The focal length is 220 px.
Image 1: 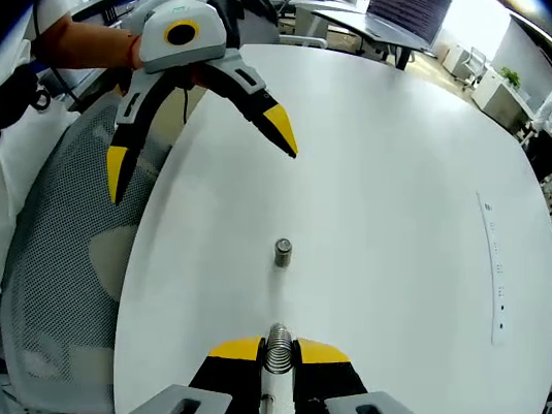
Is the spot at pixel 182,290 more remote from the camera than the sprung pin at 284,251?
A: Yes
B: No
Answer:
A
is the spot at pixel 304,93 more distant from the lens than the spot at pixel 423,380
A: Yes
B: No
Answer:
A
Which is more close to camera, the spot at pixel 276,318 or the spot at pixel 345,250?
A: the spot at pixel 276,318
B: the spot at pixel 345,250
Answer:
A
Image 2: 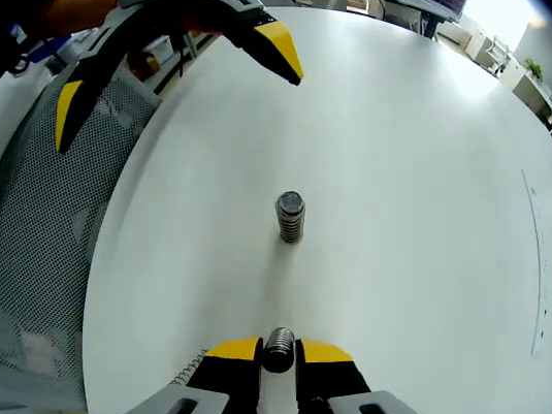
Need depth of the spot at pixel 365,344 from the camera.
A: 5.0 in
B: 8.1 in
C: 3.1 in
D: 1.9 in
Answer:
A
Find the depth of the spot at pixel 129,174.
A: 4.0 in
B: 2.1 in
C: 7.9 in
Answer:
C
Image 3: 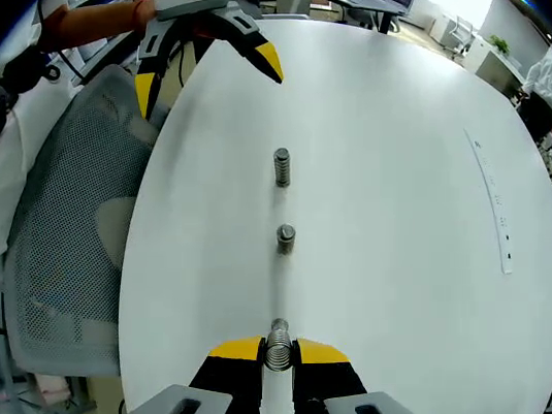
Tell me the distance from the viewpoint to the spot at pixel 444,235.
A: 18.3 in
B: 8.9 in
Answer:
B
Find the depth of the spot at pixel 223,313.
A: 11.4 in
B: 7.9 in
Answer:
B
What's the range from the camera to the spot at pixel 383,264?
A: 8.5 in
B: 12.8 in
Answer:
A
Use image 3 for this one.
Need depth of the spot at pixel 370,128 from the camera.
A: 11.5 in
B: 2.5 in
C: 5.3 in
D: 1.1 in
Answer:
A
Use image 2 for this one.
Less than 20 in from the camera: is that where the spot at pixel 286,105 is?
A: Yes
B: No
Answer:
A
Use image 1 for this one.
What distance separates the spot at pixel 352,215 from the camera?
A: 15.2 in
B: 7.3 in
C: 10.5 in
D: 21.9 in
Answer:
C
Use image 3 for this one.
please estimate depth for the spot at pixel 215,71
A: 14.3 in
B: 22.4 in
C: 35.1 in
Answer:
A
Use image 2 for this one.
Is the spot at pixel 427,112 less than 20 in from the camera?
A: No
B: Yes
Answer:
B
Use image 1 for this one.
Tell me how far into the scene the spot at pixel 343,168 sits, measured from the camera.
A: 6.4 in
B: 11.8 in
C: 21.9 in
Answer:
B
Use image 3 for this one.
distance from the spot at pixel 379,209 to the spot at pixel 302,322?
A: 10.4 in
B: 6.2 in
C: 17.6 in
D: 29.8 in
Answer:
B
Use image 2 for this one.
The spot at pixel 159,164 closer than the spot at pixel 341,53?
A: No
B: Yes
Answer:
B
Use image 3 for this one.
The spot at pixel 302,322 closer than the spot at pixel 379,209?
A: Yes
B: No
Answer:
A
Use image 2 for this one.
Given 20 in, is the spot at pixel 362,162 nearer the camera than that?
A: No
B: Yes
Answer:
B
